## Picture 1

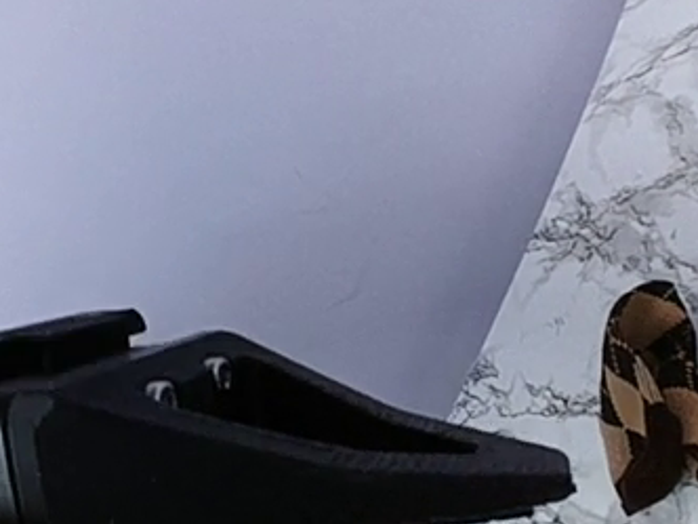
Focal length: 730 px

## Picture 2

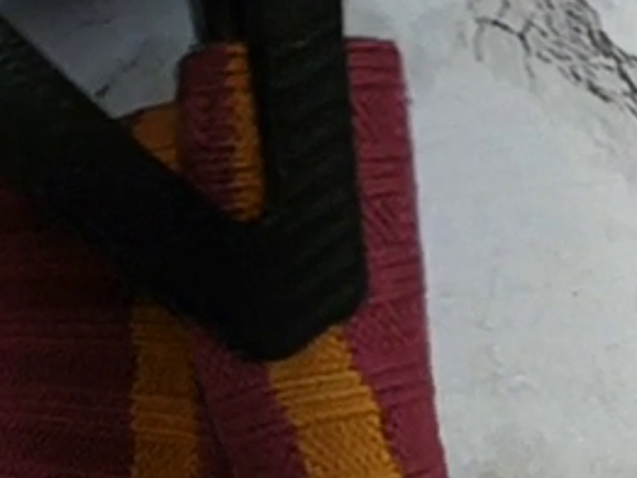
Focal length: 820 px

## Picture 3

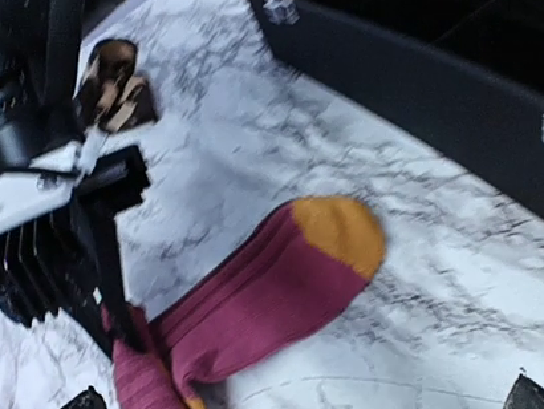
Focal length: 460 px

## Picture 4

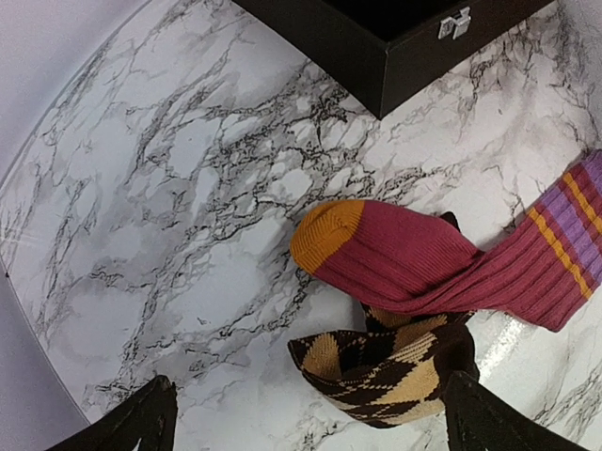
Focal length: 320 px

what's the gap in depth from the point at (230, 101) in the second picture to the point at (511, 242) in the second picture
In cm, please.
2 cm
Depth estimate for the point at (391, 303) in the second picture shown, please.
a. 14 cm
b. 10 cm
b.
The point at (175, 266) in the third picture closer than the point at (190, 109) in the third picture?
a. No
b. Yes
b.
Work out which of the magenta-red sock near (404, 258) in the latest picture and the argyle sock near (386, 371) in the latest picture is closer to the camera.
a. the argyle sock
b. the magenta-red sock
a.
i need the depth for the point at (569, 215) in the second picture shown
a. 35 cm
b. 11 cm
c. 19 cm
b.
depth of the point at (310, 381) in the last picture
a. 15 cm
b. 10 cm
a.
